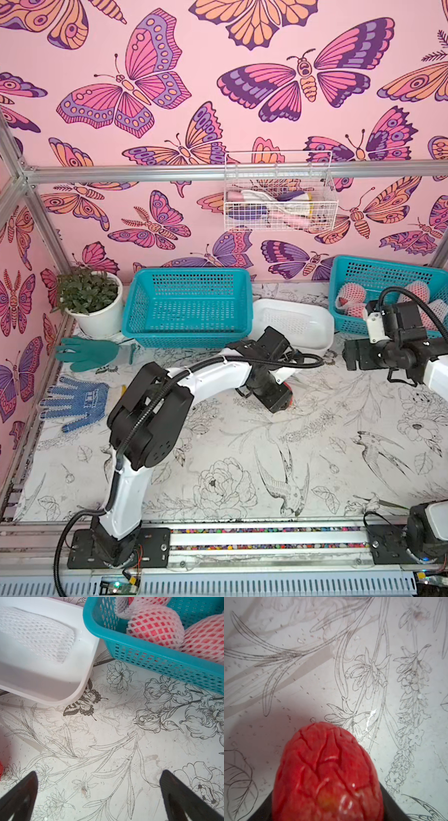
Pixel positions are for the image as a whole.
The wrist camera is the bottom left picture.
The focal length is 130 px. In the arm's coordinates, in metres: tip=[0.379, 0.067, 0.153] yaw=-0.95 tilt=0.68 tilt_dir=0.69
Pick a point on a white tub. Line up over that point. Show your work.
White tub: pixel (16, 680)
Spot straight below the gripper: (103, 754)
Error right in the image ≈ -0.183 m
Error up in the image ≈ 0.133 m
Image right, in the arm's axes = (cos(yaw), sin(yaw)) = (cos(-0.95), sin(-0.95)) = (0.582, -0.813)
Image up, in the arm's axes = (-sin(yaw), cos(yaw)) = (0.813, 0.582)
Move = error right × image right + error up × image up = -0.183 × (0.582, -0.813) + 0.133 × (0.813, 0.582) = (0.002, 0.226) m
New position = tip + move = (0.379, 0.067) + (0.002, 0.226) = (0.381, 0.293) m
Distance to move = √(0.002² + 0.226²) = 0.226 m
Lined up already (within 0.02 m)? 0.226 ≥ 0.02, so no
